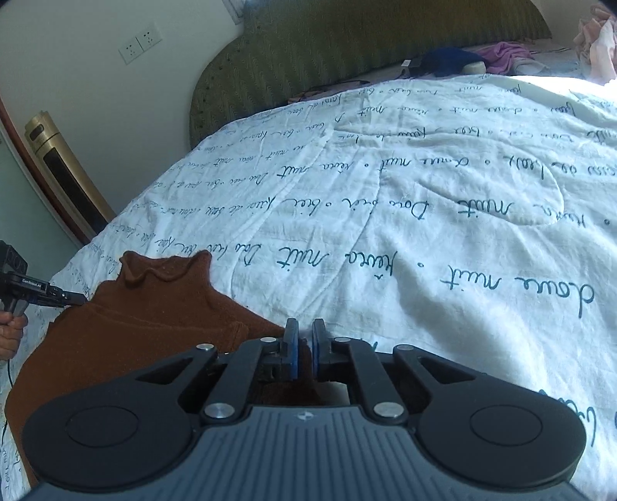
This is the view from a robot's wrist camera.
camera to the spot at 359,205 distance pls
I need it in m. No need to be exact. 0.24 m
Between the spot at 114,96 and the spot at 525,146, how far is it (m)? No need to be exact. 1.28 m
Tell me the distance from the viewpoint to the spot at 378,153. I need it in m. No need to be exact. 0.29 m
I need to know which is nearer the camera, the spot at 525,146 or the spot at 114,96. the spot at 525,146
What is the distance between the camera and the spot at 228,134 (m)? No need to be exact. 0.61 m
camera to the spot at 344,231 distance pls
I need it in m. No need to be exact. 0.22 m
At what distance from the camera does the spot at 439,49 appear (m)? No need to be exact. 0.65 m
The spot at 439,49 is how far from the spot at 344,231 (m)? No need to be exact. 0.85 m
